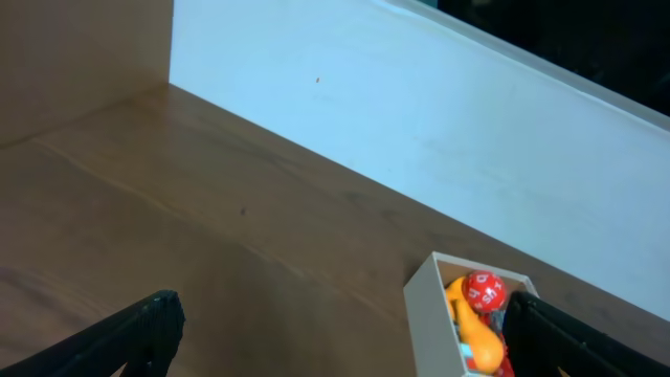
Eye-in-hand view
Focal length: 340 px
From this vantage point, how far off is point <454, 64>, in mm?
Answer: about 636 millimeters
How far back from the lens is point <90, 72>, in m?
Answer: about 0.62 meters
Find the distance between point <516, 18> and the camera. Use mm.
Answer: about 699 millimeters
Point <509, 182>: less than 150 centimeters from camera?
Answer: yep
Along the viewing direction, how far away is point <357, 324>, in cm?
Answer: about 51 centimeters
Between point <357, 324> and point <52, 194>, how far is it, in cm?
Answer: about 49 centimeters
